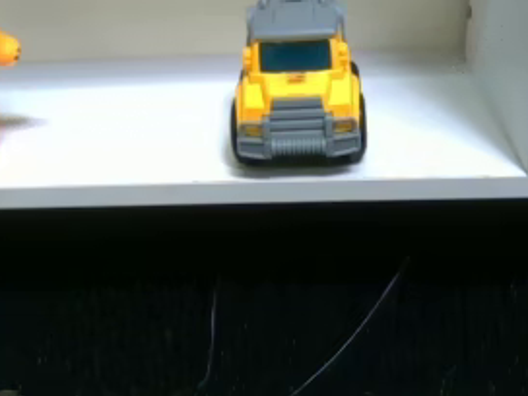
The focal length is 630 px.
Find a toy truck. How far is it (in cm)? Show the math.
Location: (297, 115)
Edge pixels: (241, 73), (358, 73)
Apparent span = 358 - 241 = 117 px
True span ≈ 5.3 cm
Distance from the camera = focal length * true span / apparent span = 630 * 5.3 / 117 = 28.5 cm
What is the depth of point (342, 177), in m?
0.297
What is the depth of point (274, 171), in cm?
30.4
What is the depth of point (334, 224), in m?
0.435
